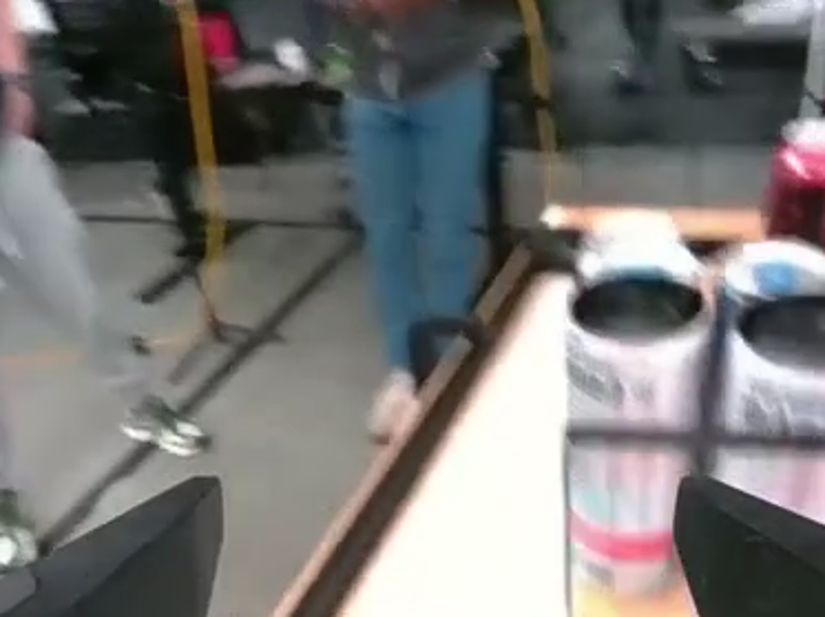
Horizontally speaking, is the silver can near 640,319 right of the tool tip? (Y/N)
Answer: Y.
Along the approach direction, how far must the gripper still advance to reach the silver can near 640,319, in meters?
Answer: 0.181 m.
